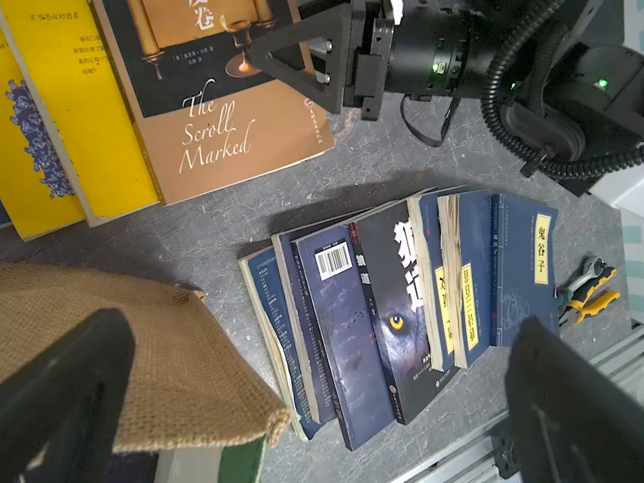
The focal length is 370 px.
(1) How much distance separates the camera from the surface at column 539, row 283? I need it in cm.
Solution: The surface at column 539, row 283 sits about 49 centimeters away.
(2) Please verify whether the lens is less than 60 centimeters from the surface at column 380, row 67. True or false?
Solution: True.
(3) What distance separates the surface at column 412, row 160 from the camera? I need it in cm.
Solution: Close to 44 centimeters.
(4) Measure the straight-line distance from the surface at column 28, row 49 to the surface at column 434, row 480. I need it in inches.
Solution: About 23 inches.
